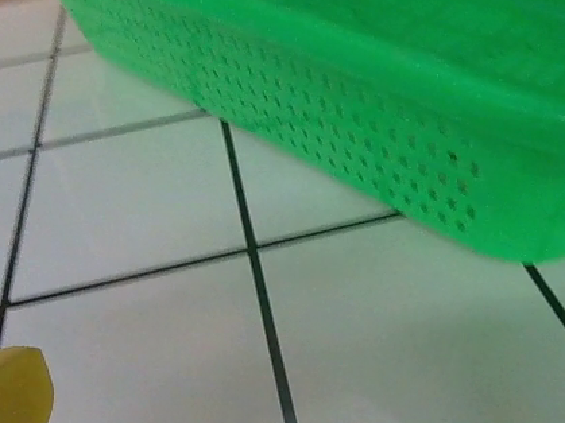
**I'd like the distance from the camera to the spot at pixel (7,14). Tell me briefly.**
Looks like 0.399 metres.

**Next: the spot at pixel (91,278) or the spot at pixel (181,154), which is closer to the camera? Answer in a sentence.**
I'd say the spot at pixel (91,278).

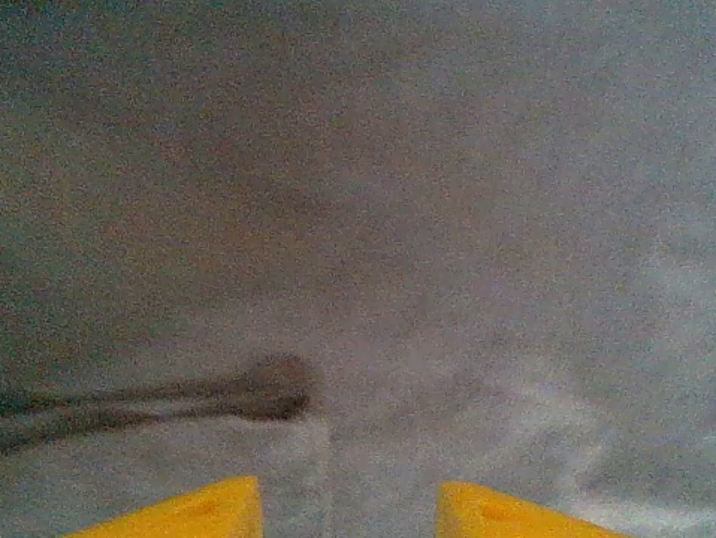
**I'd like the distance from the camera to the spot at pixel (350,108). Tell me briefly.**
Looks like 0.129 metres.

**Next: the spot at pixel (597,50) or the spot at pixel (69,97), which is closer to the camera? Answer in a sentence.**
I'd say the spot at pixel (69,97).

